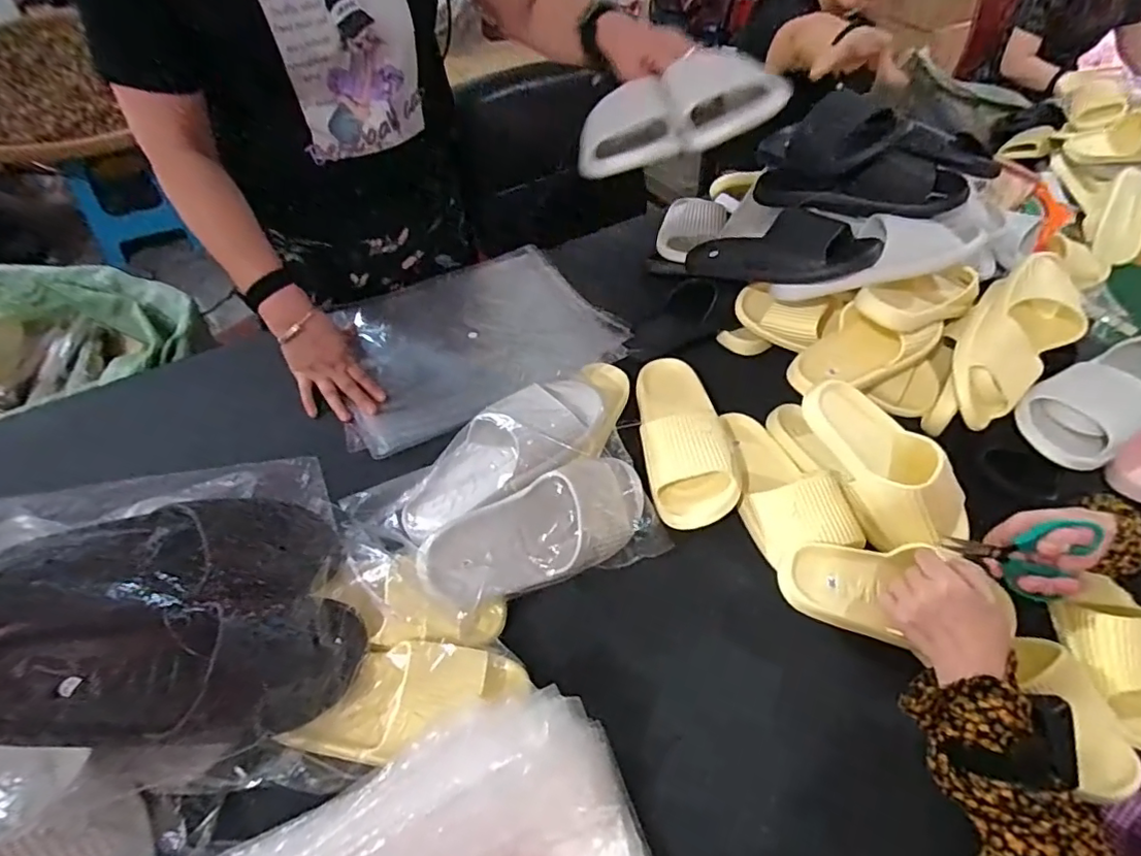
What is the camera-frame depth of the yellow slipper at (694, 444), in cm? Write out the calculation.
Edges: (666, 358), (704, 527)
Physical span across the line of sight ≈ 21.6 cm
Apparent span = √((704 − 666)² + (527 − 358)²) = 173 px
Focal length ≈ 580 px
Depth = focal length × physical span ÷ apparent span = 580 × 21.6 ÷ 173 = 72.4 cm
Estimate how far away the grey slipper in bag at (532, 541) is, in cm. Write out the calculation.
Edges: (432, 588), (641, 485)
Physical span across the line of sight ≈ 24.4 cm
Apparent span = √((641 − 432)² + (588 − 485)²) = 233 px
Depth = focal length × physical span ÷ apparent span = 580 × 24.4 ÷ 233 = 60.7 cm
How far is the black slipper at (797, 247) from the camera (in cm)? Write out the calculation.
Edges: (691, 249), (884, 248)
Physical span across the line of sight ≈ 26.2 cm
Apparent span = √((884 − 691)² + (249 − 248)²) = 193 px
Depth = focal length × physical span ÷ apparent span = 580 × 26.2 ÷ 193 = 78.7 cm
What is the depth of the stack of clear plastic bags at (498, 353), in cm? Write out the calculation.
Edges: (345, 433), (622, 321)
Physical span across the line of sight ≈ 43.1 cm
Apparent span = √((622 − 345)² + (433 − 321)²) = 299 px
Depth = focal length × physical span ÷ apparent span = 580 × 43.1 ÷ 299 = 83.6 cm
